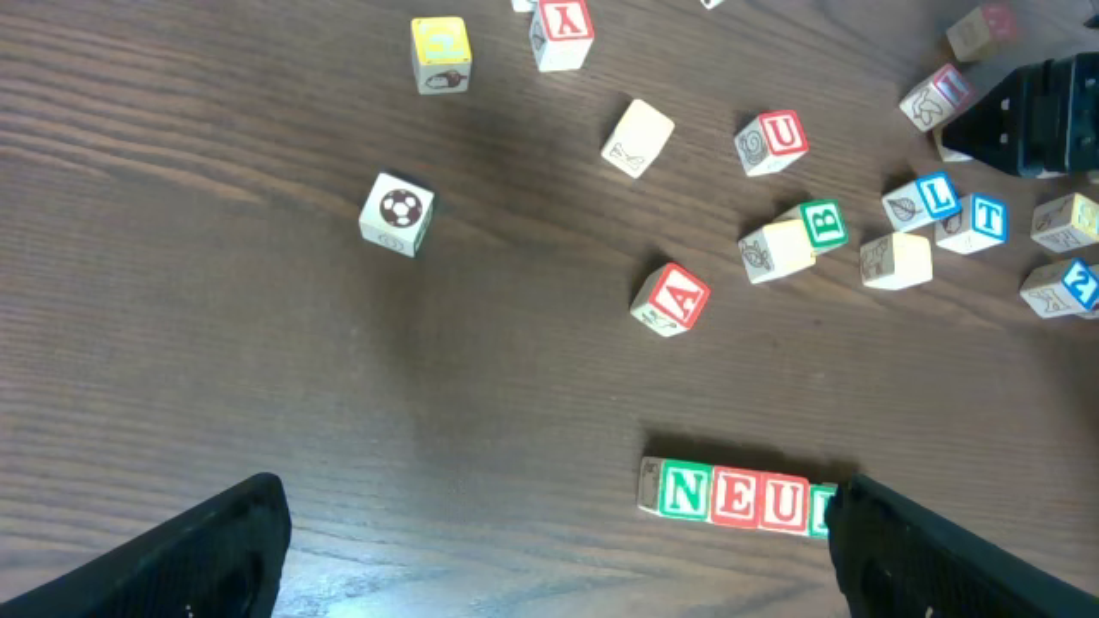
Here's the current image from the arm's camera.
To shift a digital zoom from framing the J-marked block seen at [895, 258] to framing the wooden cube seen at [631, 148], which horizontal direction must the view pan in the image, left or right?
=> left
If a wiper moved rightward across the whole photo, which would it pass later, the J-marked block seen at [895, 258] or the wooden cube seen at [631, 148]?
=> the J-marked block
